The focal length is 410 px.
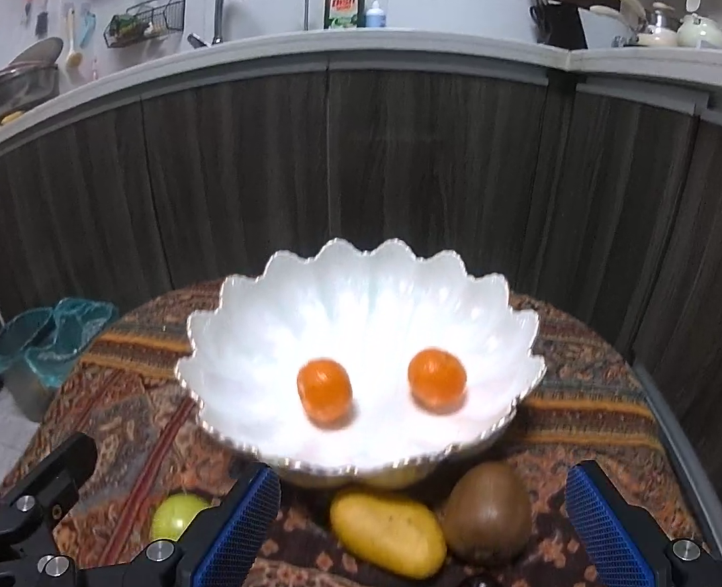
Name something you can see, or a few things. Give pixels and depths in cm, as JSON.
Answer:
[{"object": "kiwi", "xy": [487, 513], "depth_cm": 18.6}, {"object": "round worktop", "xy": [582, 374], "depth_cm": 34.5}, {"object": "mango", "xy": [388, 534], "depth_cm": 19.7}, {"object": "white scalloped bowl", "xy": [363, 308], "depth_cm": 42.5}]

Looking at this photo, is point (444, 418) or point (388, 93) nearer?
point (444, 418)

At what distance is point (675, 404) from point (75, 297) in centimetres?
133.0

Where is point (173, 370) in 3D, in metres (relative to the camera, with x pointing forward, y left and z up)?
(0.370, 0.188, -0.069)

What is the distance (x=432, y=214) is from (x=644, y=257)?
441 millimetres

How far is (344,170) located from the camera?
2.512ft

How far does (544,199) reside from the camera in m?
0.75

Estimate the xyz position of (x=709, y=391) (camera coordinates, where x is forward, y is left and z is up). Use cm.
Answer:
(28.3, -33.7, -8.4)

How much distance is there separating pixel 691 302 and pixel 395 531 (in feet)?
1.23

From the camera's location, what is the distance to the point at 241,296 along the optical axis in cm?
38.1

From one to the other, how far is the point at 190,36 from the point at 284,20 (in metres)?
0.29

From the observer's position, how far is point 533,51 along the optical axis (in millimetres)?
594

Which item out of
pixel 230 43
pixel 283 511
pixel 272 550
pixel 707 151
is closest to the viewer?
pixel 272 550

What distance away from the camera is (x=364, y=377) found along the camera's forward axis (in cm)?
35.0

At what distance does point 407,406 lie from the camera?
320 millimetres

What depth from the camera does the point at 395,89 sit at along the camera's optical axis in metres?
0.68

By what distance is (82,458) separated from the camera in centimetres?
12.1

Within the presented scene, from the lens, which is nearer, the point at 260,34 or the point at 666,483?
the point at 666,483
